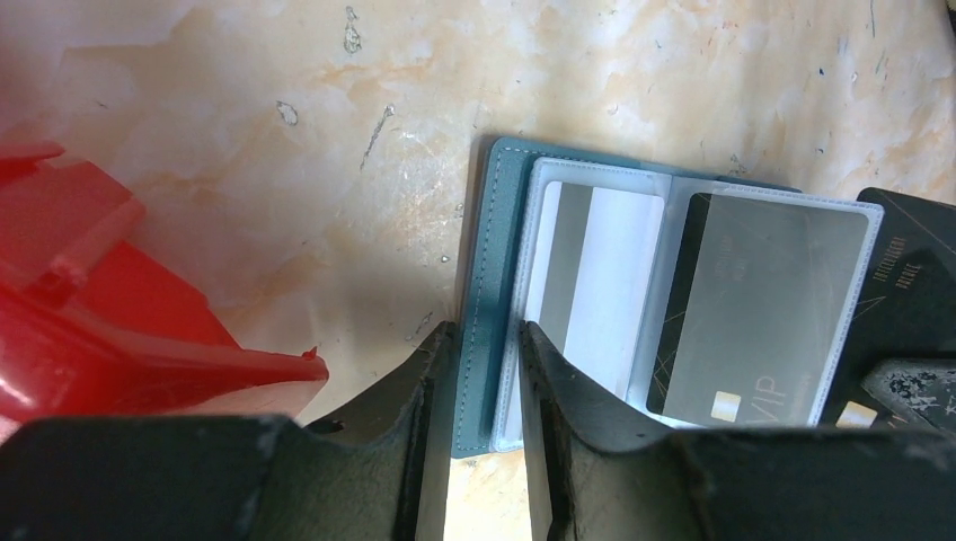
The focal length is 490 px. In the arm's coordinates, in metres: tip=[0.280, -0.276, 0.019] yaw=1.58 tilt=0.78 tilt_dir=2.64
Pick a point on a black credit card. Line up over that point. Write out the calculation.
Black credit card: at (904, 315)
Spot straight below the gripper: (480, 329)
Error right in the image ≈ 0.121 m
Error up in the image ≈ 0.005 m
Image right, in the arm's axes = (cos(yaw), sin(yaw)) = (cos(1.58), sin(1.58)) = (-0.009, 1.000)
Image up, in the arm's axes = (-sin(yaw), cos(yaw)) = (-1.000, -0.009)
Move = error right × image right + error up × image up = 0.121 × (-0.009, 1.000) + 0.005 × (-1.000, -0.009) = (-0.006, 0.121) m
Goal = tip + move = (0.280, -0.276) + (-0.006, 0.121) = (0.274, -0.155) m
Distance to move = √((-0.006)² + 0.121²) = 0.121 m
Already lined up (within 0.02 m)? 0.121 ≥ 0.02, so no
